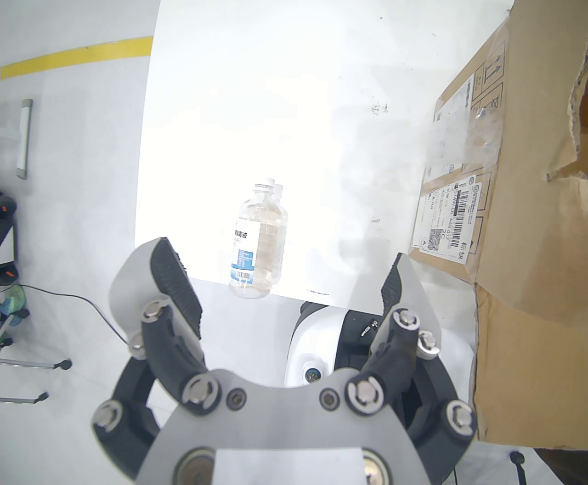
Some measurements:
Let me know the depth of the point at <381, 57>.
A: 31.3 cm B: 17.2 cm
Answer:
A
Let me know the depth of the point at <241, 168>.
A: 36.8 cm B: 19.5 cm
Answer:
A
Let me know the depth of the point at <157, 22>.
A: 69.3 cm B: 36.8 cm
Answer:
B
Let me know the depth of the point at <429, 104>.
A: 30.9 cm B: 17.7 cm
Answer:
A
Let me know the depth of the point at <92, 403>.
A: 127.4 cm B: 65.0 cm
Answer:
A
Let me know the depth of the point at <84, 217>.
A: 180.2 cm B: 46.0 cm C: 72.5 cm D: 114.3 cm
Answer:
D
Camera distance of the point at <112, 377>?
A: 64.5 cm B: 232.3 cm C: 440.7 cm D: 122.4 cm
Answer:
D
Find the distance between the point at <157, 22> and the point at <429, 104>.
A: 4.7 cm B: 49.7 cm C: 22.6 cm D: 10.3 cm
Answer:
B
